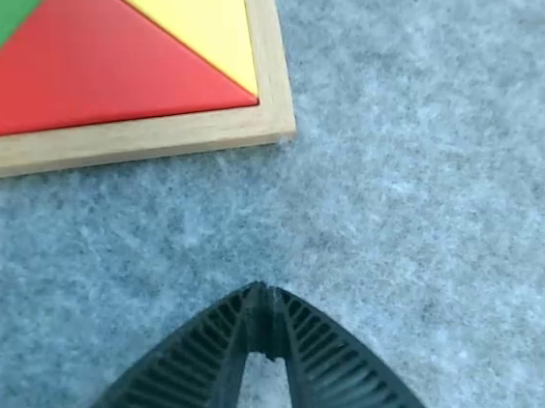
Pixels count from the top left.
Question: Which of these is closer to the viewer: the point at <249, 307> or the point at <175, 378>? Answer in JSON.
Answer: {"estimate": "point at <175, 378>"}

Question: What's the camera depth reading for the point at <246, 250> in meters? Answer in JSON.
Answer: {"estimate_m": 0.133}

Question: I'm trying to figure out if the point at <434, 211> or the point at <200, 401> is closer to the camera. Which? Answer in JSON.
Answer: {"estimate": "point at <200, 401>"}

Question: Please compute the straight-line distance between the point at <200, 401> and the point at <246, 250>. [meters] Answer in JSON.
Answer: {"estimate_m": 0.054}

Question: Is the point at <516, 188> less than 0.23 m out from the lens? Answer in JSON.
Answer: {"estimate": true}

Question: Tell me if the point at <447, 130> is nearer to the camera than 0.2 m. Answer in JSON.
Answer: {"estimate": true}

